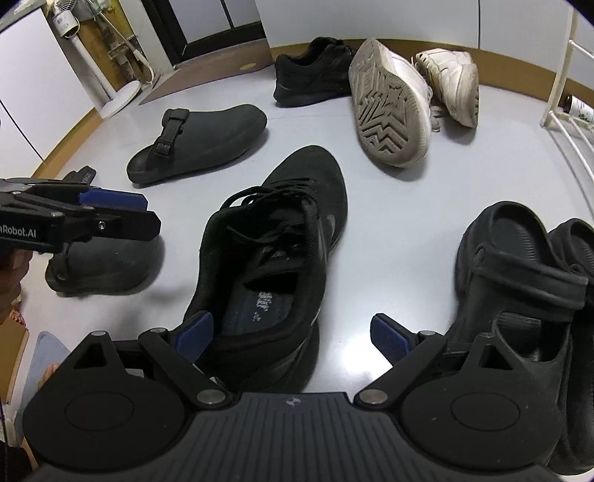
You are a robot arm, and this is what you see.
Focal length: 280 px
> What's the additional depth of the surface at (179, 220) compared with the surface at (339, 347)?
14.6 cm
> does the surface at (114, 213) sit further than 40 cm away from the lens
no
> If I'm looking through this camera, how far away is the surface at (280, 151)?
42.1 cm
